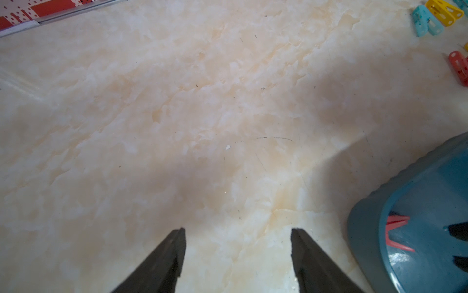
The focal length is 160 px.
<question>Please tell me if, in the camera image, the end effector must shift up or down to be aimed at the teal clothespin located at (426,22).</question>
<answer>Up</answer>
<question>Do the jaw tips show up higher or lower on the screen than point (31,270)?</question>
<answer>Higher</answer>
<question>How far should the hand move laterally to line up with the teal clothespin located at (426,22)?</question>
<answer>31.5 centimeters to the right</answer>
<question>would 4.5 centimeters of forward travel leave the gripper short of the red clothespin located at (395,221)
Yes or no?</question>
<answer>Yes</answer>
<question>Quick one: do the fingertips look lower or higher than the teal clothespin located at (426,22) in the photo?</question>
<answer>Lower</answer>
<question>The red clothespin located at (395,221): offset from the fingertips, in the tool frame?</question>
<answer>18.1 centimeters to the right; 6.9 centimeters down; 6.7 centimeters forward</answer>
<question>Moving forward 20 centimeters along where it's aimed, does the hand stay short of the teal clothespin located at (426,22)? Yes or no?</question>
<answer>Yes</answer>
